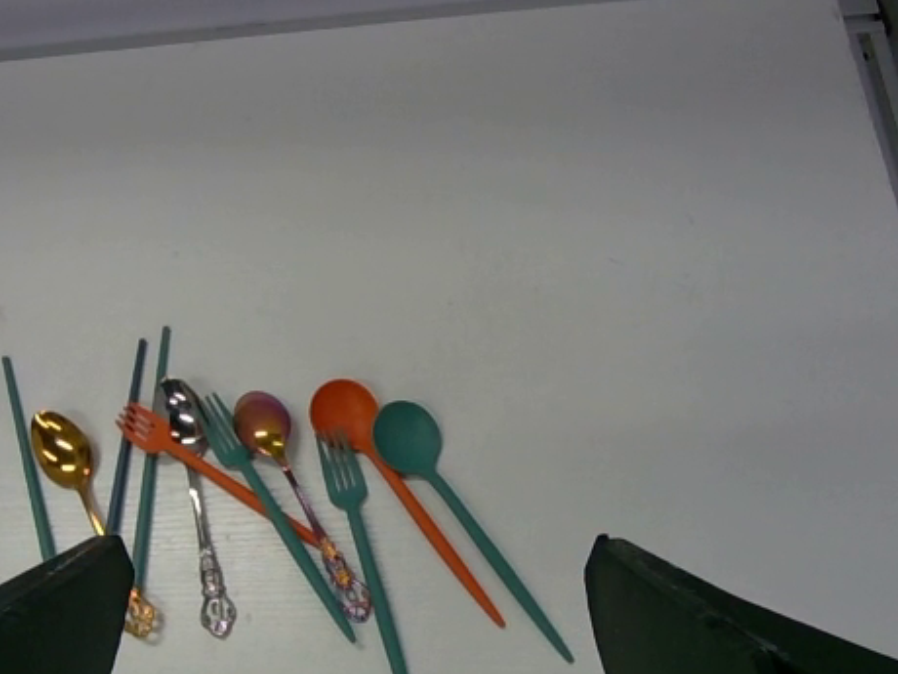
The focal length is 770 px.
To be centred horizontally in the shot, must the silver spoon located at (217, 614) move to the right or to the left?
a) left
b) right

b

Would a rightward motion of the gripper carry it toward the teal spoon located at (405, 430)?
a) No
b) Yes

b

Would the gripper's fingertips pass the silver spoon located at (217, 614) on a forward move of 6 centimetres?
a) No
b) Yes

a

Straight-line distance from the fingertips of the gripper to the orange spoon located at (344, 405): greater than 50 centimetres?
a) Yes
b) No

b

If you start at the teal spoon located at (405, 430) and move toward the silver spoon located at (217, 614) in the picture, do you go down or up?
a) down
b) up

a

